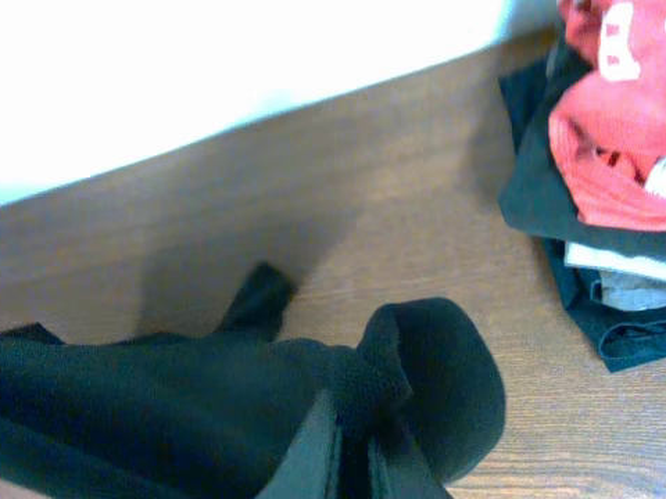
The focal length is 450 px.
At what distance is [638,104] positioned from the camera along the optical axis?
256 millimetres

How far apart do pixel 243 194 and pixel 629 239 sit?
1.351 feet

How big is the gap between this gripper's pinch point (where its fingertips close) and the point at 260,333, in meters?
0.378

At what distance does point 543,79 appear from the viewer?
1.273ft

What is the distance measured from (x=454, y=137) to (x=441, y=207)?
75mm

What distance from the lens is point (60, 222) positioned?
70.7cm

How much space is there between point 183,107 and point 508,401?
484 mm

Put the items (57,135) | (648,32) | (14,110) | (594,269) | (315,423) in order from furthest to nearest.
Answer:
(57,135) > (14,110) > (594,269) > (648,32) > (315,423)

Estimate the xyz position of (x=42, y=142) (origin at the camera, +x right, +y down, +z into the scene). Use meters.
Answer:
(-0.392, -0.145, 0.621)

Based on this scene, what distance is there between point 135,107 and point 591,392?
0.568 meters

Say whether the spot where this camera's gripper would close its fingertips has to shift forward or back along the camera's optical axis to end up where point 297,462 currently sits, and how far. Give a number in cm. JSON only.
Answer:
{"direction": "back", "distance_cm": 3.1}

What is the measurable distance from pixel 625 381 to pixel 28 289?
30.49 inches

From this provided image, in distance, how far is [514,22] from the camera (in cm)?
43.8

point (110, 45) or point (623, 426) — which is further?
point (110, 45)

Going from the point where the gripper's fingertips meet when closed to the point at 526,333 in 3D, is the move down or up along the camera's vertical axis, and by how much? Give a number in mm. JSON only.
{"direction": "down", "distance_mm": 36}

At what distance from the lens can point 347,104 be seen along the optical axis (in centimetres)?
52.6

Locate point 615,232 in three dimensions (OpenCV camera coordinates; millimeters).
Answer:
(185, -11, 285)

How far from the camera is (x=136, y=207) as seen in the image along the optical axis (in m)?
0.639

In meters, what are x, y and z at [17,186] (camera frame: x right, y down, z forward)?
(-0.506, -0.101, 0.738)

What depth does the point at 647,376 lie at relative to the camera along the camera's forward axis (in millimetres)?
325

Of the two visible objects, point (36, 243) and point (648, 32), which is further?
point (36, 243)

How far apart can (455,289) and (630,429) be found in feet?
0.553

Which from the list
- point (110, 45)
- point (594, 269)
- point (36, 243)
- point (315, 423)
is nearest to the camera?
point (315, 423)

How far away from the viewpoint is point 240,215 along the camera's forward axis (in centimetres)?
54.9

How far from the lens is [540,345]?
1.191 feet

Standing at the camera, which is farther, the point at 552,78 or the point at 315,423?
the point at 552,78

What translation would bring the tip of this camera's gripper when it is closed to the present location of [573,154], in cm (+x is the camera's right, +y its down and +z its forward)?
(15.6, -9.7, 19.5)
